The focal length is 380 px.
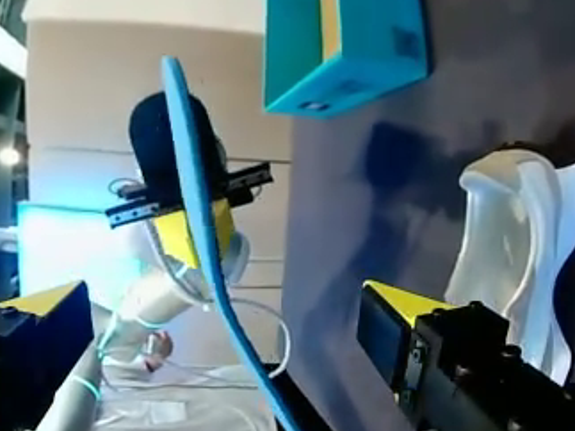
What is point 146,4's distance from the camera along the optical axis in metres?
1.472

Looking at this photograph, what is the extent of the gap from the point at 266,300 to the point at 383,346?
2282mm

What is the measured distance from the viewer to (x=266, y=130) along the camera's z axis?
78.95 inches

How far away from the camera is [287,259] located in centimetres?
103.0

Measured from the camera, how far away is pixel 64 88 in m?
1.543

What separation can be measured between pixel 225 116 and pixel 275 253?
88.8 cm

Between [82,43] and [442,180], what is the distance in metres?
1.691

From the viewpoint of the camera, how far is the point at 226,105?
1.849m

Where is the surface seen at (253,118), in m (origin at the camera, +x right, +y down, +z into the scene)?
(-0.175, -0.513, 1.937)

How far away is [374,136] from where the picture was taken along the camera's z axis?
61.4 cm

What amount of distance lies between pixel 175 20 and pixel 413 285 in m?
1.567

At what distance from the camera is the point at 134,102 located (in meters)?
1.696

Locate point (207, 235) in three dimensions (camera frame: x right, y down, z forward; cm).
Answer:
(-3.6, 1.0, 16.6)

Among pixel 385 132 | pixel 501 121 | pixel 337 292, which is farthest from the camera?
pixel 337 292

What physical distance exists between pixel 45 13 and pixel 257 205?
61.56 inches

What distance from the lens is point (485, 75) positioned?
0.369 m

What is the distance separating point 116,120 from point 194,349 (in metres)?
1.310

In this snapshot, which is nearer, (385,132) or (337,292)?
(385,132)

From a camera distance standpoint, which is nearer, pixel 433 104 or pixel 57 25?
pixel 433 104

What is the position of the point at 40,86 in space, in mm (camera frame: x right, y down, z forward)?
(-1228, -615, 1493)

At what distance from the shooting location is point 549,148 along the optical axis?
29.7 cm

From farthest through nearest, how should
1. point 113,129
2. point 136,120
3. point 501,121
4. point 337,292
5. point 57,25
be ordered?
point 113,129 → point 57,25 → point 337,292 → point 501,121 → point 136,120

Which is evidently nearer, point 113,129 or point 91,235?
point 91,235
